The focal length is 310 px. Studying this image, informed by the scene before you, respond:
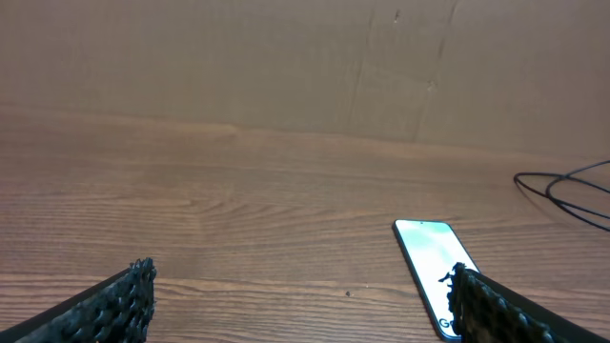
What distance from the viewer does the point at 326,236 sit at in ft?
1.19

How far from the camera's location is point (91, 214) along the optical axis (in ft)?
1.13

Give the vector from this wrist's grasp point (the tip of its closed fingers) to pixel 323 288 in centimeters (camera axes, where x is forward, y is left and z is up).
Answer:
(20.4, -1.8, -7.9)

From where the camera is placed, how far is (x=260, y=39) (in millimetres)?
538

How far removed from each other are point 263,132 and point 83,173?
0.29m

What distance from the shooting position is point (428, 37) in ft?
1.83

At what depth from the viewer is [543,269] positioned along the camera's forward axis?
363mm

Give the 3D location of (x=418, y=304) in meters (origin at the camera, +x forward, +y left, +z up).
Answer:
(0.297, -0.109, -0.128)

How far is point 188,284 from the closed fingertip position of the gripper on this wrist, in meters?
0.23

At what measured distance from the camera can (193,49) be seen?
53.6 cm

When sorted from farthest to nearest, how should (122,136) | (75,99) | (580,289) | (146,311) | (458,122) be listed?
(458,122)
(75,99)
(122,136)
(580,289)
(146,311)

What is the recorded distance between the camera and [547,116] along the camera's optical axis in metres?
0.65

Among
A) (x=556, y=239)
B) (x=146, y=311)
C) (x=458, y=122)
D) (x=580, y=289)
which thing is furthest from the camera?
(x=458, y=122)

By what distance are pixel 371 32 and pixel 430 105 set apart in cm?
19.0

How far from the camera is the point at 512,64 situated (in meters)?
0.59

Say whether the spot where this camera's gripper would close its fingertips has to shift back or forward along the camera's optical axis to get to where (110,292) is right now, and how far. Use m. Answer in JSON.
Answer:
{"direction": "back", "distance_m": 0.021}

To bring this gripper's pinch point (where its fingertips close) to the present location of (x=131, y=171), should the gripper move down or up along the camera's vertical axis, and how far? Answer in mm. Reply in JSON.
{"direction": "up", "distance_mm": 35}

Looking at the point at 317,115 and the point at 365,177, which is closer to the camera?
the point at 365,177

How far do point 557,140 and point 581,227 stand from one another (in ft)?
1.05

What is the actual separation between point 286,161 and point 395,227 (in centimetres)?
20.6

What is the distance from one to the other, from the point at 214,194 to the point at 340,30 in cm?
35.8

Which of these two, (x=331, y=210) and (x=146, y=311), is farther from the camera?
(x=331, y=210)

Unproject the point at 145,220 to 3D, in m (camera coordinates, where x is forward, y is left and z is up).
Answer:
(0.347, 0.181, -0.054)

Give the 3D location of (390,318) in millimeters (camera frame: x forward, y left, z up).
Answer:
(280, -77, -133)

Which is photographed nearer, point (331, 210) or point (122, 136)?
point (331, 210)

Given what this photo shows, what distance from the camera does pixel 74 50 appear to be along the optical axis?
0.52 meters

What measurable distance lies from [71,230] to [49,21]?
39.2 centimetres
